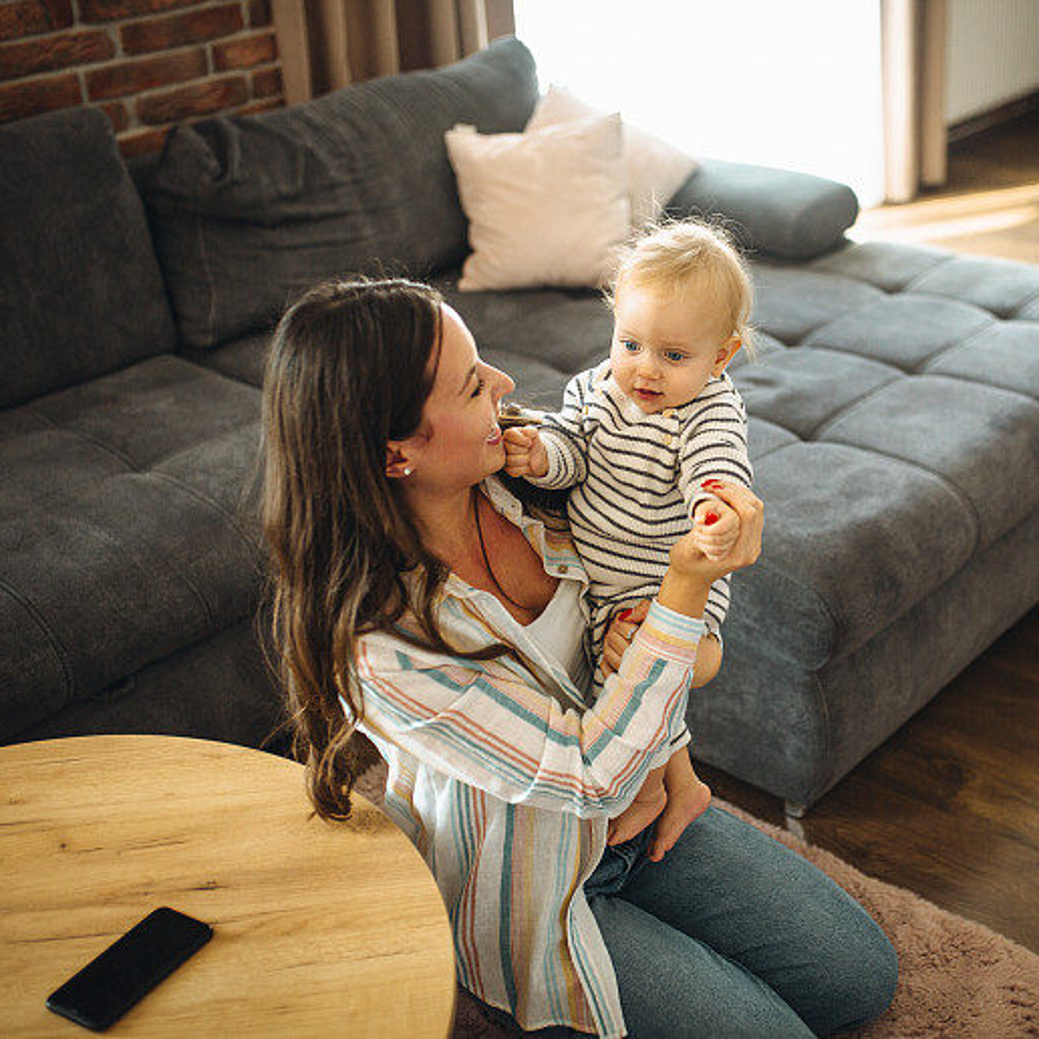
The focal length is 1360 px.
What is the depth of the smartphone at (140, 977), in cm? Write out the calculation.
Opposite edges: (68, 1021), (191, 916)
Physical span across the line of sight: about 13.3 cm
Span in pixels = sqrt((191 - 68)^2 + (1021 - 916)^2) = 162 px
Distance = focal length * physical span / span in pixels = 1360 * 13.3 / 162 = 111.7 cm
